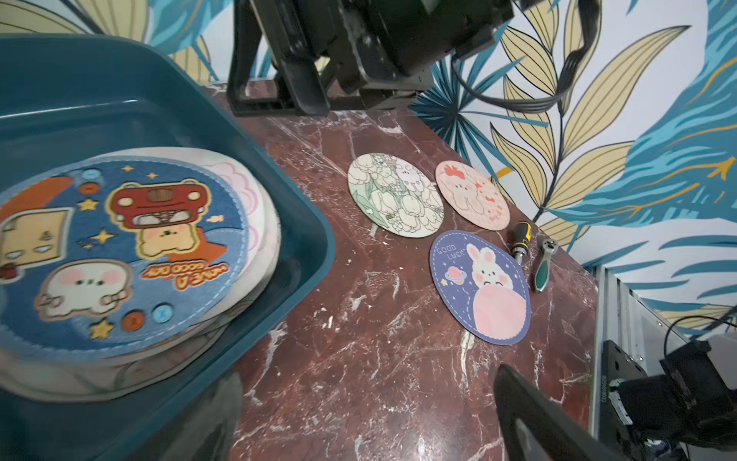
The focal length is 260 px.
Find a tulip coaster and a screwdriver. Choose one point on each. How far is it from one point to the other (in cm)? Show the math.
Tulip coaster: at (395, 194), depth ≈ 44.0 cm
Screwdriver: at (523, 229), depth ≈ 49.4 cm
Difference across the image ≈ 25.6 cm
Depth difference = 49.4 − 44.0 = 5.4 cm
Total distance = √(difference across the image² + depth difference²) = √(25.6² + 5.4²) = 26.2 cm
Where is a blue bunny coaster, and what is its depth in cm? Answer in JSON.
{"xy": [124, 236], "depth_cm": 21.8}
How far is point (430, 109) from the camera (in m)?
0.684
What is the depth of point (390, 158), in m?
0.495
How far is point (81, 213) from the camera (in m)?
0.214
